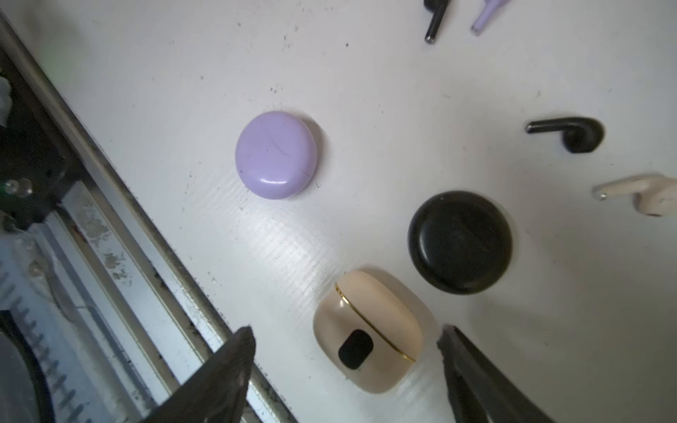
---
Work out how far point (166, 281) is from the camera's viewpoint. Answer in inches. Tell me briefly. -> Depth: 6.2 inches.
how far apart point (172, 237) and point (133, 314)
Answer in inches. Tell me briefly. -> Estimated: 2.1 inches.
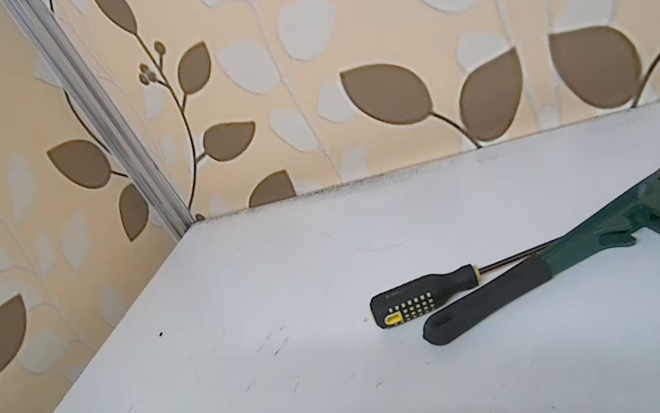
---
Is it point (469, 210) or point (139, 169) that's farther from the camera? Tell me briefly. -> Farther: point (139, 169)
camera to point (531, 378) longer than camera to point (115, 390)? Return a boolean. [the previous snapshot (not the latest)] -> false
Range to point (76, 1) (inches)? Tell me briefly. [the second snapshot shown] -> The depth is 28.6 inches.
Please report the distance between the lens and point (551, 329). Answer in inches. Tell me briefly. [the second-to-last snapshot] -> It's roughly 4.8 inches from the lens.
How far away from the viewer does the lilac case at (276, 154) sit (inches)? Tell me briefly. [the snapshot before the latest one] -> The camera is 5.3 inches from the lilac case at (276, 154).
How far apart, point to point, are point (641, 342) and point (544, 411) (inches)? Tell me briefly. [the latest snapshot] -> Best guess: 2.9 inches.
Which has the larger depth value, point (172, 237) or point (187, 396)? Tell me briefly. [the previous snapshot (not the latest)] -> Point (172, 237), by depth.
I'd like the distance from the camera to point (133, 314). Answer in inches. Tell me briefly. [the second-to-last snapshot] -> That's 6.3 inches.
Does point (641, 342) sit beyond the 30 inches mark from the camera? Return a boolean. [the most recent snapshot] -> false
